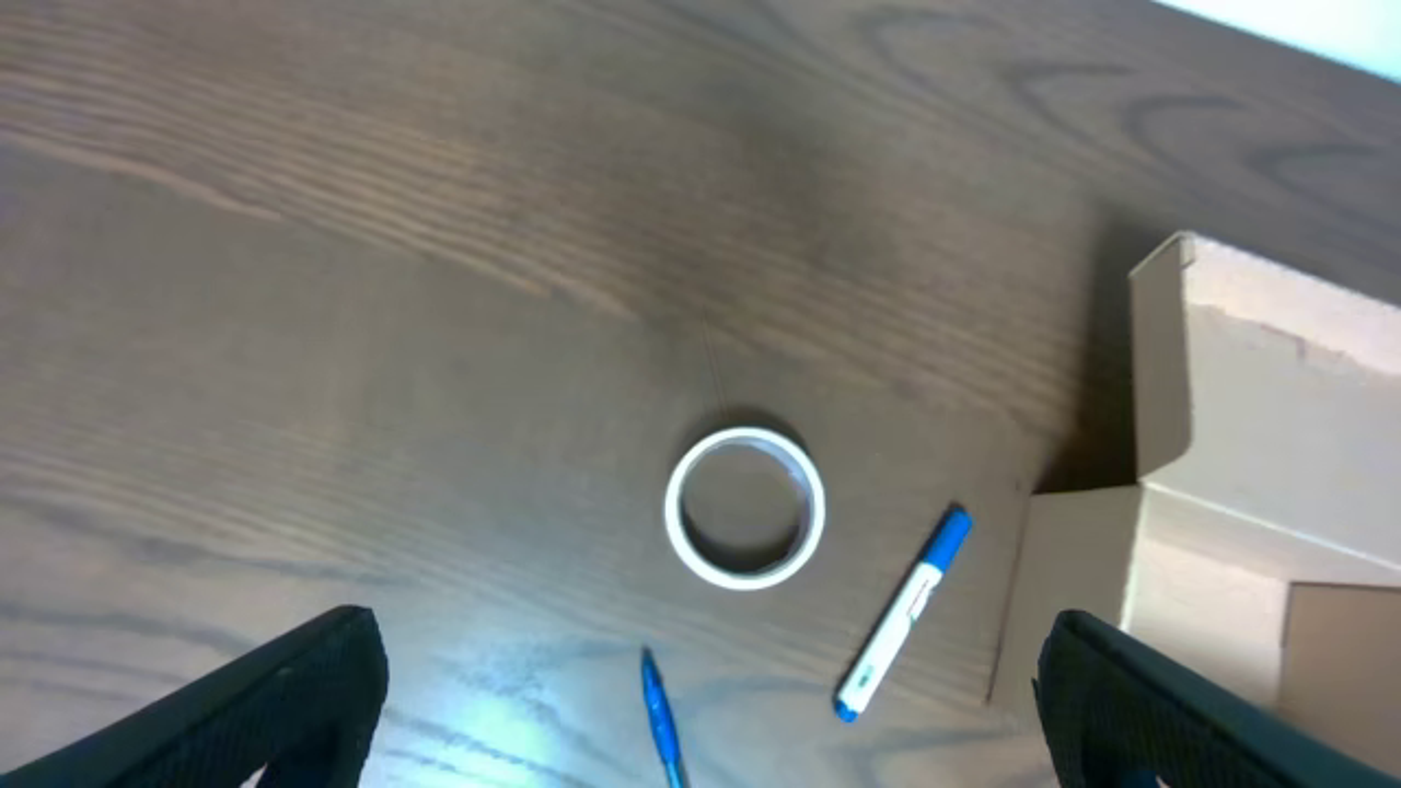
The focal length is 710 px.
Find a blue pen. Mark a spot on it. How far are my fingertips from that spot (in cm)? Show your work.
Where the fingertips would meet: pixel (698, 647), depth ≈ 9.5 cm
Blue pen: pixel (902, 613), depth ≈ 41.5 cm
Forward = object depth - fingertip depth = 41.5 - 9.5 = 32.0 cm
Right of the fingertips ≈ 11.6 cm
Down from the fingertips ≈ 9.4 cm
Total distance = √(forward² + right² + down²) = √(32.0² + 11.6² + 9.4²) = 35.3 cm
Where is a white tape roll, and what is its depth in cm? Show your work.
Location: (747, 436)
Edges: (744, 427), (744, 589)
Apparent size = 589 - 427 = 162 px
True size ≈ 9.3 cm
Depth = focal length · true size / apparent size = 710 · 9.3 / 162 = 40.8 cm
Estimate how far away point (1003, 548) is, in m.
0.443
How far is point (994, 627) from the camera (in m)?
0.434
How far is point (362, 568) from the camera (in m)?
0.395
